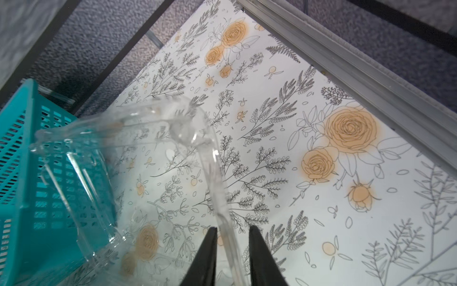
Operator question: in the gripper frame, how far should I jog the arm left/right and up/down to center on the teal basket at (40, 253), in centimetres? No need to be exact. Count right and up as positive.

-18, -7

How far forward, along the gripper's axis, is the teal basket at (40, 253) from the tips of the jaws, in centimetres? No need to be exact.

3

